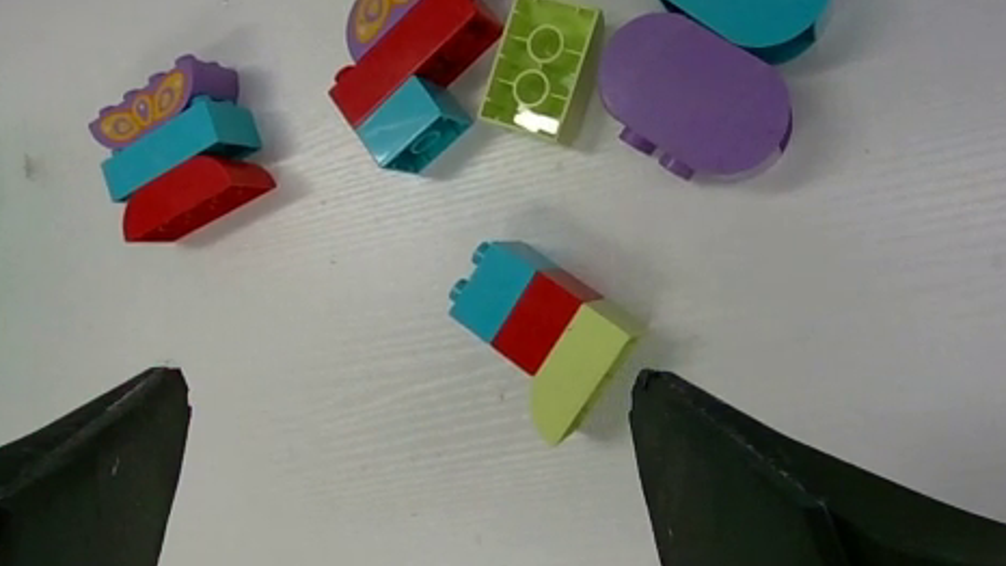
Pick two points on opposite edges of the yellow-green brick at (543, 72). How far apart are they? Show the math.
Real size ≈ 4.6 cm
Endpoints: (527, 131), (563, 2)
Size in the image = sqrt((563 - 527)^2 + (131 - 2)^2) = 134 px
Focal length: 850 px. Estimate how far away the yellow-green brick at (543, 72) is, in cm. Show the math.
Depth = focal length * real size / size in the image = 850 * 4.6 / 134 = 29.2 cm
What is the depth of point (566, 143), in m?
0.308
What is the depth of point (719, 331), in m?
0.292
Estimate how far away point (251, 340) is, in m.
0.377
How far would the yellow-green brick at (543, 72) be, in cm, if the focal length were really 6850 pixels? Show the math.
Depth = focal length * real size / size in the image = 6850 * 4.6 / 134 = 235.1 cm
